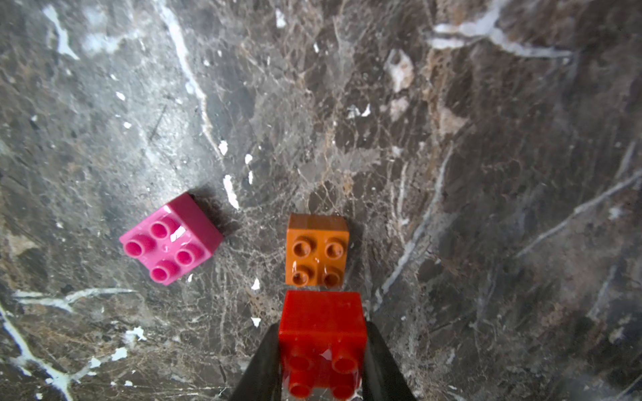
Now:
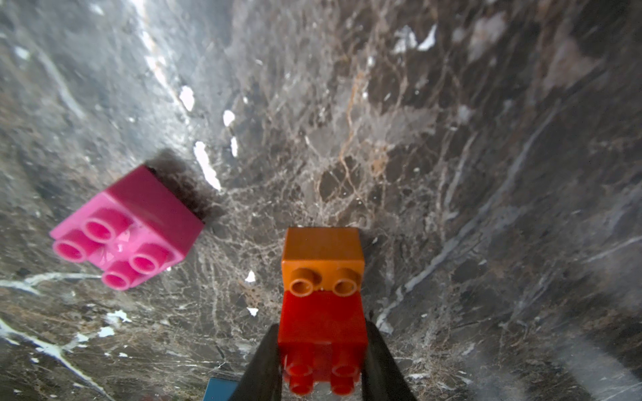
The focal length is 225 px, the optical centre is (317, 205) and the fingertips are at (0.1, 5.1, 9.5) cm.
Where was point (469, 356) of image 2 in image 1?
[454, 365]
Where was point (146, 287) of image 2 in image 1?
[167, 300]
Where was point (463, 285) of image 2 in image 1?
[429, 284]
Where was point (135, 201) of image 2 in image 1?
[183, 213]
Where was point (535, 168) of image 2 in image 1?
[453, 184]
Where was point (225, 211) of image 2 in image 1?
[240, 225]
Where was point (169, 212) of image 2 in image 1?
[202, 223]
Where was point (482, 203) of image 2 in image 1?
[424, 211]
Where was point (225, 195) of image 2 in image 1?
[241, 213]
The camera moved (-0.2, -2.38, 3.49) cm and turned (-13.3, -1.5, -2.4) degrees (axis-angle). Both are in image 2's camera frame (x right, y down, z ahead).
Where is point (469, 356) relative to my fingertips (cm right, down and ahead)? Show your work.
In image 1: (454, 365)
Lens distortion: small
Corrected for the turn = (454, 365) rotated by (13.3, 1.5, 2.4) degrees = (439, 303)
Parallax in y = 303 - 356 = -53 px
Pixels from centre = 303 - 205 = 98 px
Depth = (focal length × move down - pixels from centre × move ahead) / parallax = (225 × (-2.38) - 98 × 3.49) / (-53) = (-535.5 - 342.02) / (-53) = -877.52 / (-53) = 16.6 cm
Right of the camera ≈ 11.2 cm
Down from the camera ≈ 10.4 cm
Offset = (right, down, depth) - fingertips = (11.2, 10.4, 16.6) - (0.1, 5.1, 9.5) = (11.1, 5.3, 7.1) cm
Between the fingers? no
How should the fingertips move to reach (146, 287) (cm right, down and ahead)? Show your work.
In image 1: (167, 300)
Lens distortion: small
Corrected for the turn = (167, 300) rotated by (13.3, 1.5, 2.4) degrees = (182, 236)
Parallax in y = 236 - 287 = -51 px
Pixels from centre = 236 - 205 = 31 px
Depth = (focal length × move down - pixels from centre × move ahead) / parallax = (225 × (-2.38) - 31 × 3.49) / (-51) = (-535.5 - 108.19) / (-51) = -643.69 / (-51) = 12.6 cm
Right of the camera ≈ -9.6 cm
Down from the camera ≈ 4.3 cm
Offset = (right, down, depth) - fingertips = (-9.6, 4.3, 12.6) - (0.1, 5.1, 9.5) = (-9.7, -0.8, 3.1) cm
Between the fingers? no
